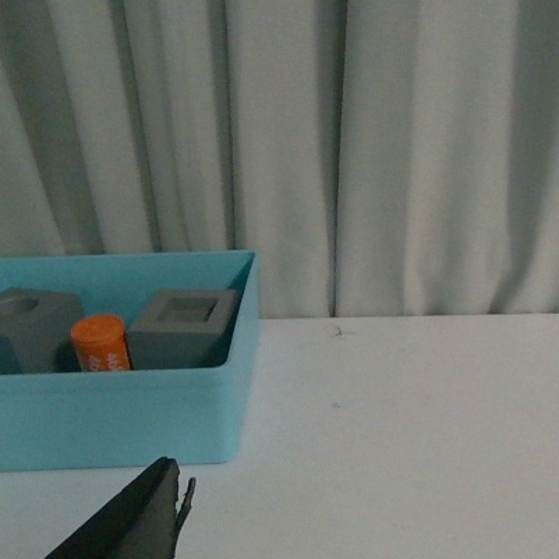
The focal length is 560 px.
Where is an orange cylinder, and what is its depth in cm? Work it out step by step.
Position in the image: (98, 336)
Opposite edges: (76, 347), (124, 341)
Span in the image = √((124 - 76)² + (347 - 341)²) = 48 px
Actual span ≈ 4.1 cm
Distance = focal length · actual span / span in the image = 560 · 4.1 / 48 = 47.8 cm
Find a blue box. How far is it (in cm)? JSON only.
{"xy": [193, 400], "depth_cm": 42.8}
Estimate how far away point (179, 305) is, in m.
0.551
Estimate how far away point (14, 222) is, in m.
0.618
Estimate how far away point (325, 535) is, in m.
0.413
